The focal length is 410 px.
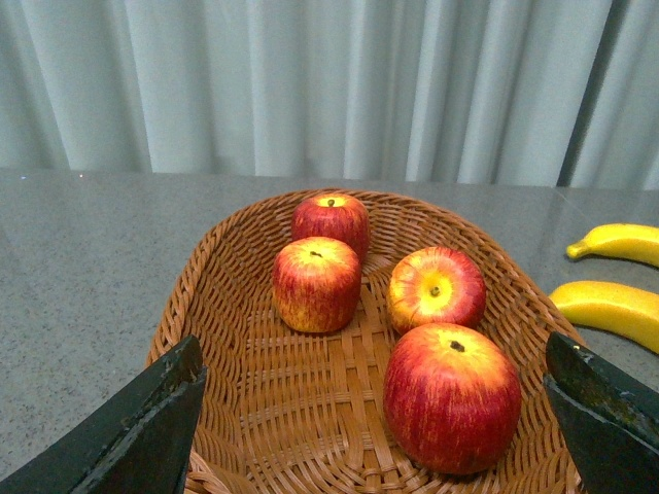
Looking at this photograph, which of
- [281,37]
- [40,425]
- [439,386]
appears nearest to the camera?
[439,386]

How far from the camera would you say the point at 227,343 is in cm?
28.5

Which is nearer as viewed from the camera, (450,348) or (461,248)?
(450,348)

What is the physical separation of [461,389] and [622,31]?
611 mm

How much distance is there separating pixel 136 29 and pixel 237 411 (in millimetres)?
540

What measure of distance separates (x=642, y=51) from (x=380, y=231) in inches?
19.14

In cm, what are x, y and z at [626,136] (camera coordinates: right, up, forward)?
(46.3, 18.2, 63.3)

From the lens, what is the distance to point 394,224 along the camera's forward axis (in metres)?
0.41

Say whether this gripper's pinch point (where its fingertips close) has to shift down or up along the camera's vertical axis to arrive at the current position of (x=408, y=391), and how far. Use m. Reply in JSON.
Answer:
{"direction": "down", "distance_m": 0.046}

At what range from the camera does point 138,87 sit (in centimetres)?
61.2

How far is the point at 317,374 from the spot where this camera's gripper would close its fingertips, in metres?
0.19

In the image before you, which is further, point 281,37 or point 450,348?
point 281,37

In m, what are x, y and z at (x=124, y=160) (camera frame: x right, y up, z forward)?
(-0.346, 0.157, 0.690)

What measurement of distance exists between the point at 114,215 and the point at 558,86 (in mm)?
637

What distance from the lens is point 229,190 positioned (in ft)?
1.99

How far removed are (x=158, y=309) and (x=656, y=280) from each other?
19.15 inches

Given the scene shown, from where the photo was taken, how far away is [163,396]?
0.252 ft

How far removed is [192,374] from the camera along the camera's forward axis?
0.09 metres

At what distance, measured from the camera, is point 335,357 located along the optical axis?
0.29m

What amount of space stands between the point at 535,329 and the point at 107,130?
0.68 metres

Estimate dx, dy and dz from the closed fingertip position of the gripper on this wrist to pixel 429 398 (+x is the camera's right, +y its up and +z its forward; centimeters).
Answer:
(3.8, -4.6, 8.9)

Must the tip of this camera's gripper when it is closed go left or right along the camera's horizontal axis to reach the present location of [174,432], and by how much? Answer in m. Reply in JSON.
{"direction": "left", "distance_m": 0.040}

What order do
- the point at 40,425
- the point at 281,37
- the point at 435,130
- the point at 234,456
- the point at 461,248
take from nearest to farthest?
the point at 234,456 < the point at 40,425 < the point at 461,248 < the point at 281,37 < the point at 435,130

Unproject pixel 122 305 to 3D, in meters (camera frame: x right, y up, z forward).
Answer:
(-0.181, -0.046, 0.358)

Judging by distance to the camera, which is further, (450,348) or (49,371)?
(49,371)

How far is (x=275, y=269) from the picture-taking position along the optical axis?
0.30 meters

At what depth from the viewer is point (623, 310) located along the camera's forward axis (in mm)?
326
